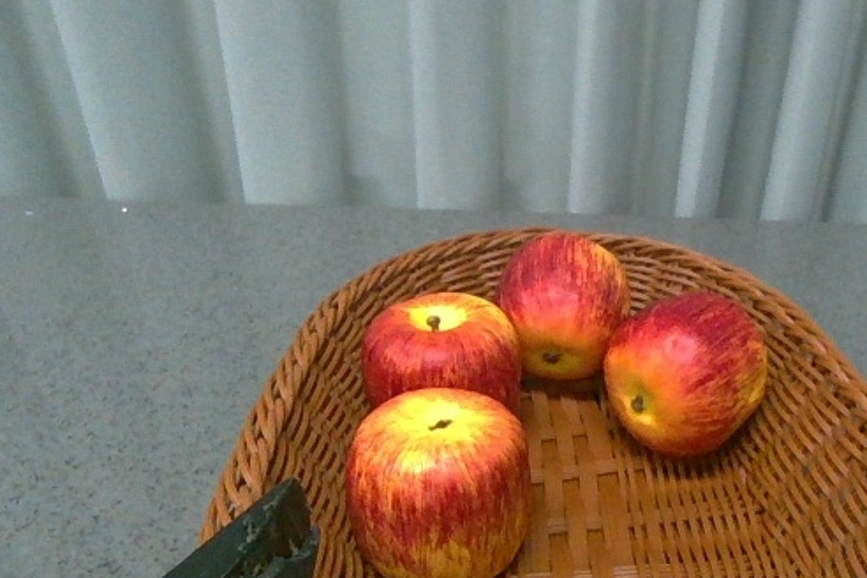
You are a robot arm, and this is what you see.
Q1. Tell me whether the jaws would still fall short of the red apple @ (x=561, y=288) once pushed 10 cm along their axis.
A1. Yes

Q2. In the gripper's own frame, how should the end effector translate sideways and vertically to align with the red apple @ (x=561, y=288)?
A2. 0.7 cm right / 7.9 cm down

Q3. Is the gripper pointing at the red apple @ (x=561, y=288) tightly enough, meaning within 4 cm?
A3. No

